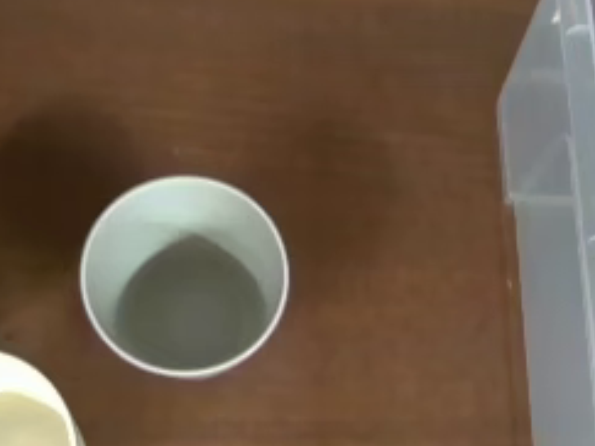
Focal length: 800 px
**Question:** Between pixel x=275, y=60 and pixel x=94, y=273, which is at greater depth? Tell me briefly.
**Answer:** Comparing how far pixel x=275, y=60 and pixel x=94, y=273 are from the camera, the farther is pixel x=275, y=60.

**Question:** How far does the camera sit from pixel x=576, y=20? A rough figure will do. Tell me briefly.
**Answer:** The camera sees pixel x=576, y=20 at a depth of 29 cm.

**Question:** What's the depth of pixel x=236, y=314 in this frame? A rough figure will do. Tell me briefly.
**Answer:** In this image, the depth of pixel x=236, y=314 is roughly 38 cm.

